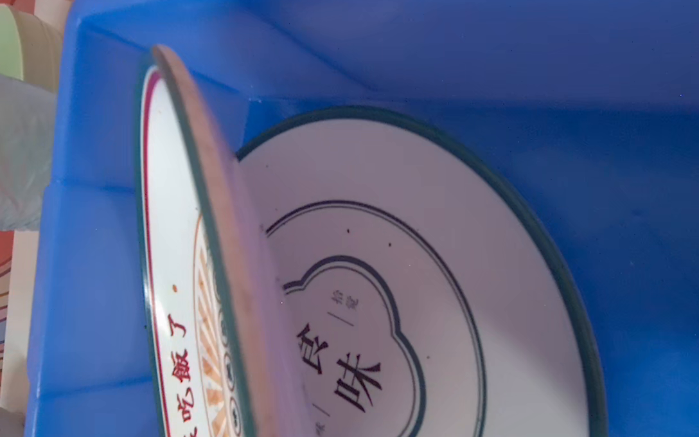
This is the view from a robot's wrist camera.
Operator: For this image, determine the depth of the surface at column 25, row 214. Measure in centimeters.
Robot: 22.1cm.
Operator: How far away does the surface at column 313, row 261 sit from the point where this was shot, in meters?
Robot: 0.181m.
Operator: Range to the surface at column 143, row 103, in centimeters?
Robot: 13.8cm.
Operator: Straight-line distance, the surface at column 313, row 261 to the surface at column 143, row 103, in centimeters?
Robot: 8.4cm.
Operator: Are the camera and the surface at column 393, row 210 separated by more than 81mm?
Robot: Yes.
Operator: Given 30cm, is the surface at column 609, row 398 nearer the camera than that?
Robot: Yes.
